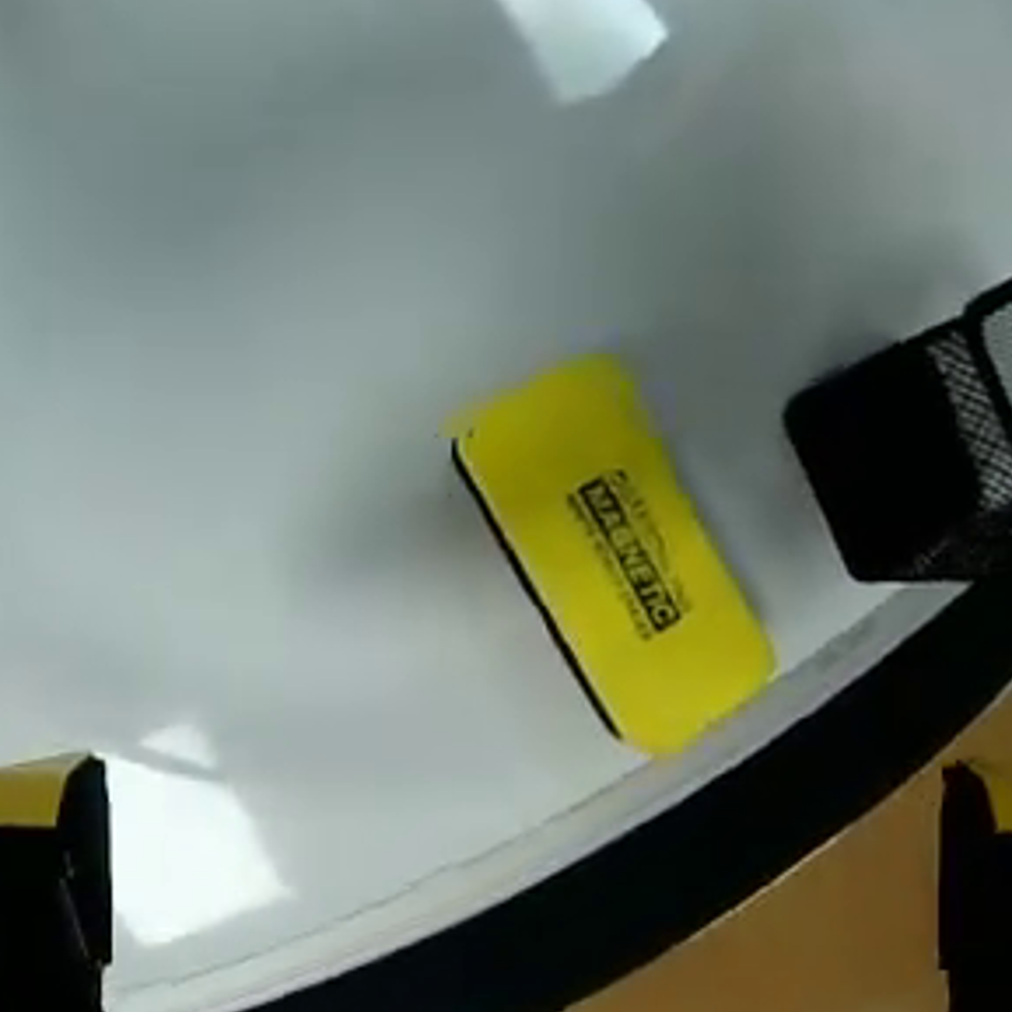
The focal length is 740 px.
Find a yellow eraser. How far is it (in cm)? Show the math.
Location: (565, 463)
Opposite edges: (525, 385), (705, 725)
Size in pixels = sqrt((705 - 525)^2 + (725 - 385)^2) = 385 px
Real size ≈ 10.9 cm
Distance from the camera = focal length * real size / size in pixels = 740 * 10.9 / 385 = 21.0 cm
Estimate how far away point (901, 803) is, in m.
1.058
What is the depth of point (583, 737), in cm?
21.3
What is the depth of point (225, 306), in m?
0.213
